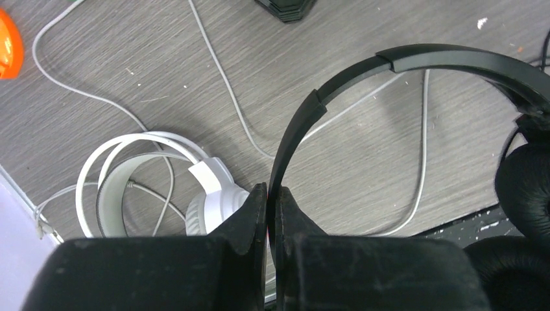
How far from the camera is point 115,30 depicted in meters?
0.307

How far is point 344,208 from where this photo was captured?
34.0cm

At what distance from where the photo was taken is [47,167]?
0.373 m

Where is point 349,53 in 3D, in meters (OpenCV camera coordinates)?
(0.077, -0.107, 0.287)

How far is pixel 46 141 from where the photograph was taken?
360 millimetres

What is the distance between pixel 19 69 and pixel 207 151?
24.7 centimetres

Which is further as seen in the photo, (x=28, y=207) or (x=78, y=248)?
(x=28, y=207)

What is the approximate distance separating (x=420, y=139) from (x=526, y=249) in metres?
0.179

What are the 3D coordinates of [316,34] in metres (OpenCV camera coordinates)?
(0.043, -0.125, 0.285)

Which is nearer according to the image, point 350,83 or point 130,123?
point 350,83

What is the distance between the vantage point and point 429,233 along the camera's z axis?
0.338 metres

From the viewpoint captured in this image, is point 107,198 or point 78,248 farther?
point 107,198

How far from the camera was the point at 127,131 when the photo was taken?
34.2 centimetres

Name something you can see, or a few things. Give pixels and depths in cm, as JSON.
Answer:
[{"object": "black headband", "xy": [364, 71], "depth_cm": 10.1}]

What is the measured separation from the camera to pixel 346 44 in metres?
0.285

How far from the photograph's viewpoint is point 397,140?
1.010 ft

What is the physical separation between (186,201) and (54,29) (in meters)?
0.248

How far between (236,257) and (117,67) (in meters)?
0.348
